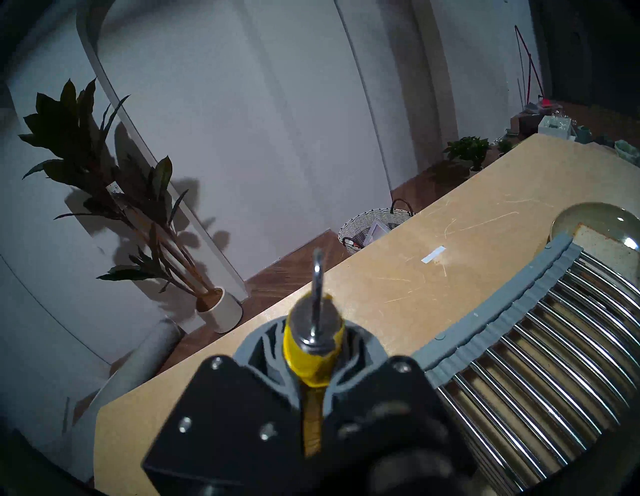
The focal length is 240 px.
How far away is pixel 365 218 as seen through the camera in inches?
52.71

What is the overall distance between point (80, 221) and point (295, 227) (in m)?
1.33

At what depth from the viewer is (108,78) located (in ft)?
3.31

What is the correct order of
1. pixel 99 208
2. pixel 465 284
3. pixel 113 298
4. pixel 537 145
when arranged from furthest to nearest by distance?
1. pixel 113 298
2. pixel 99 208
3. pixel 537 145
4. pixel 465 284

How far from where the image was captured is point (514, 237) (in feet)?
1.09

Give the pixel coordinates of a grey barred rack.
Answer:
(553, 364)

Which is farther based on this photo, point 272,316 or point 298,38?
point 298,38

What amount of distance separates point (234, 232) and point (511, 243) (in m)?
1.59

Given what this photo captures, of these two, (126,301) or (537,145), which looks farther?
(126,301)

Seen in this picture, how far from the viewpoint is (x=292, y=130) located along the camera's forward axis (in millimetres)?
1536

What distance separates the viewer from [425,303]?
313 mm

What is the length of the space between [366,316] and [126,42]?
5.633ft

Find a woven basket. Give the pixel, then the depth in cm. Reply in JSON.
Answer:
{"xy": [373, 224], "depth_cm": 130.0}

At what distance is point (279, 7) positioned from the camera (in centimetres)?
105.6

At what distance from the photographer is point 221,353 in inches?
14.83

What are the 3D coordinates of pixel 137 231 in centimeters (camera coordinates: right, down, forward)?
(-89.7, -7.5, 114.5)

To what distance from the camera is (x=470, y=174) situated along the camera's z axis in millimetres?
1679

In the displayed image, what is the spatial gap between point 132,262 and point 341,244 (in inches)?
50.45

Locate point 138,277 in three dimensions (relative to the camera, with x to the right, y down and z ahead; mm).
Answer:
(-850, 148, 1091)
